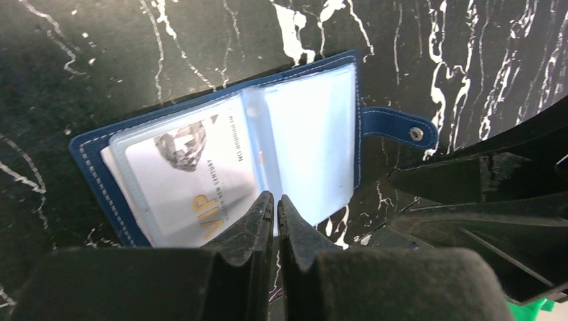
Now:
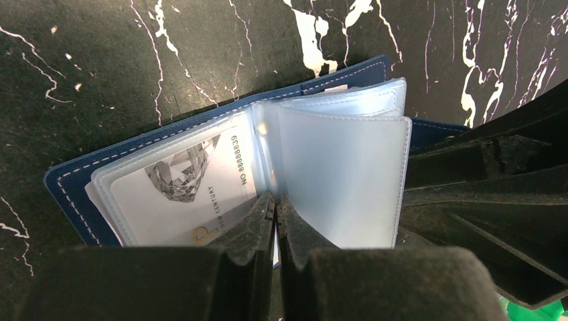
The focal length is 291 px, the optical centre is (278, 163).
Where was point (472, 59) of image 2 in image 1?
[439, 56]
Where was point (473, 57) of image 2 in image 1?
[439, 53]
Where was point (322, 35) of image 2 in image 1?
[300, 27]
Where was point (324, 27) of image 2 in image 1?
[302, 20]
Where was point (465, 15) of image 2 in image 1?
[429, 15]
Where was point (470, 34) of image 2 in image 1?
[435, 33]
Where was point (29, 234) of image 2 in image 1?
[46, 188]
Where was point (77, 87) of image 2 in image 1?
[91, 61]
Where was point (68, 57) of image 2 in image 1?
[85, 35]
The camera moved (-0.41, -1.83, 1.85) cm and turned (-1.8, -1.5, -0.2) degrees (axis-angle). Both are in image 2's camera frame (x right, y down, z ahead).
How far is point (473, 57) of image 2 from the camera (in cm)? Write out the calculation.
Match in image 1: (439, 53)
Lens distortion: small
Without the rotation = (439, 53) rotated by (1.8, 1.5, 0.2) degrees = (452, 41)
Shift in x = 452 - 473 = -21 px
Pixels from centre = 452 - 278 = 174 px
Depth = (focal length × move right - pixels from centre × move ahead) / shift = (291 × (-0.41) - 174 × 1.85) / (-21) = (-119.31 - 321.9) / (-21) = -441.21 / (-21) = 21.0 cm
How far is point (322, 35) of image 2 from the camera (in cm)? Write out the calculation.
Match in image 1: (300, 27)
Lens distortion: small
Without the rotation = (300, 27) rotated by (1.8, 1.5, 0.2) degrees = (309, 15)
Shift in y = 15 - 35 = -20 px
Pixels from centre = 15 - 163 = -148 px
Depth = (focal length × move down - pixels from centre × move ahead) / shift = (291 × (-1.83) - (-148) × 1.85) / (-20) = (-532.53 - (-273.8)) / (-20) = -258.73 / (-20) = 12.9 cm
